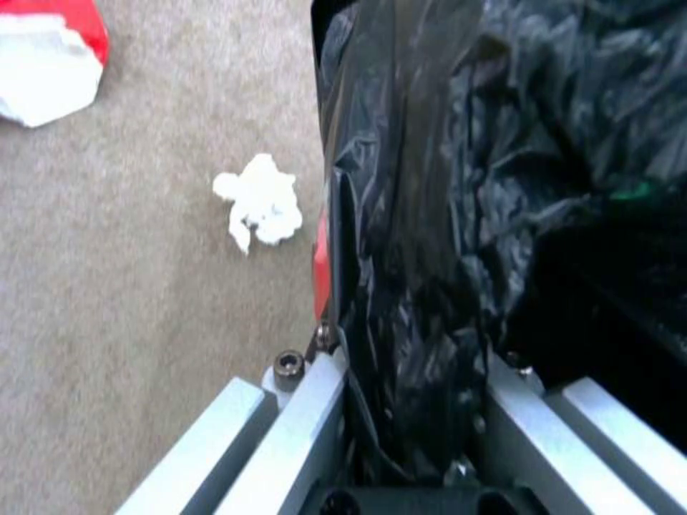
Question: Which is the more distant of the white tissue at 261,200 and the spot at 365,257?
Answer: The white tissue at 261,200

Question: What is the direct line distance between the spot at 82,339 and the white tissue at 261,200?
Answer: About 7.3 in

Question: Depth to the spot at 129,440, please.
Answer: About 11.3 in

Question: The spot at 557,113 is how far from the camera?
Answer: About 3.7 in

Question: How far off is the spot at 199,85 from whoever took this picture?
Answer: About 16.3 in

